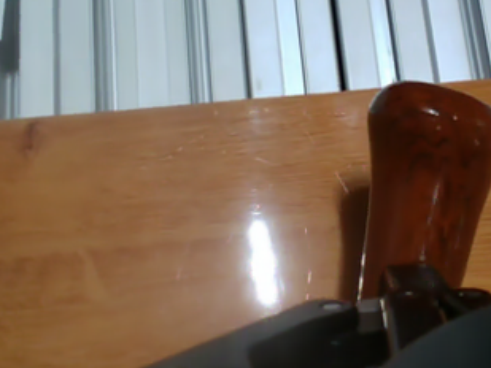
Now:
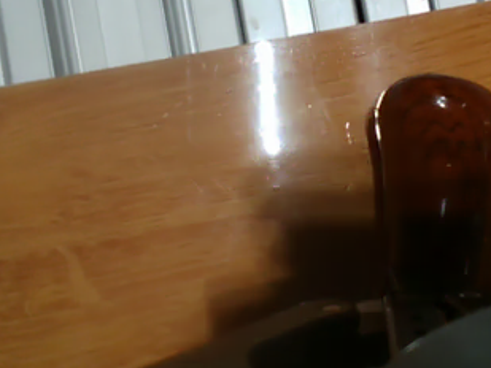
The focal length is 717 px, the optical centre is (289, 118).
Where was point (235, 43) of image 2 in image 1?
[243, 98]
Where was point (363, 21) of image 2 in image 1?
[345, 90]
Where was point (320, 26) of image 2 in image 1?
[310, 91]
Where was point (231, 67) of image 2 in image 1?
[237, 116]
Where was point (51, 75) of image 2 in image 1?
[92, 111]
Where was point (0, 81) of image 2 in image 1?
[50, 113]
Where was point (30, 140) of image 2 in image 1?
[68, 160]
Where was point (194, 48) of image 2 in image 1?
[208, 100]
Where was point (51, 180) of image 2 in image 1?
[80, 193]
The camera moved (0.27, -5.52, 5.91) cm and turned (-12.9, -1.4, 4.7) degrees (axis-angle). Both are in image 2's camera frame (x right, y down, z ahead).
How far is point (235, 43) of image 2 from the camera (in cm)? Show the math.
Same point in image 1: (243, 98)
Lens distortion: small
Corrected for the turn = (243, 98) rotated by (12.9, 1.4, -4.7) degrees = (251, -64)
Parallax in y = -64 - 43 = -107 px
Pixels from centre = -64 - 118 = -182 px
Depth = (focal length * move down - pixels from centre * move ahead) / parallax = (717 * (-5.52) - (-182) * 5.91) / (-107) = (-3957.84 - (-1075.62)) / (-107) = -2882.22 / (-107) = 26.9 cm
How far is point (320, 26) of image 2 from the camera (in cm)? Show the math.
Same point in image 1: (310, 91)
Lens distortion: small
Corrected for the turn = (310, 91) rotated by (12.9, 1.4, -4.7) degrees = (319, -77)
Parallax in y = -77 - 26 = -103 px
Pixels from centre = -77 - 118 = -195 px
Depth = (focal length * move down - pixels from centre * move ahead) / parallax = (717 * (-5.52) - (-195) * 5.91) / (-103) = (-3957.84 - (-1152.45)) / (-103) = -2805.39 / (-103) = 27.2 cm
